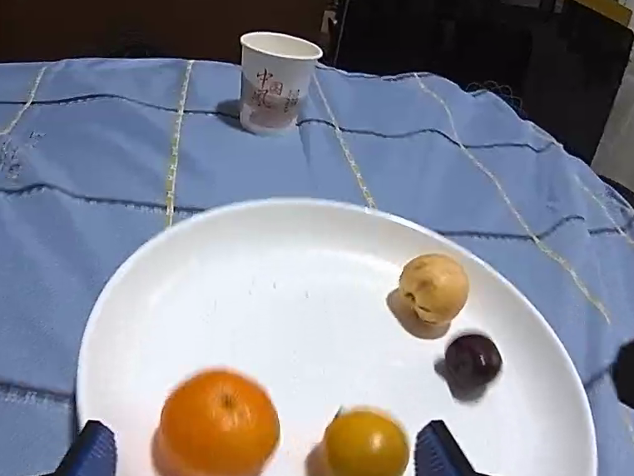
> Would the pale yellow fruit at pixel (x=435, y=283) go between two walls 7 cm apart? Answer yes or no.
yes
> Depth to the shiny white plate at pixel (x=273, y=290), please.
That's 29.0 cm.
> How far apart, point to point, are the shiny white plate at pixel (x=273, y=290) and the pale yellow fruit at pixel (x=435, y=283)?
Roughly 9.1 cm in a straight line.
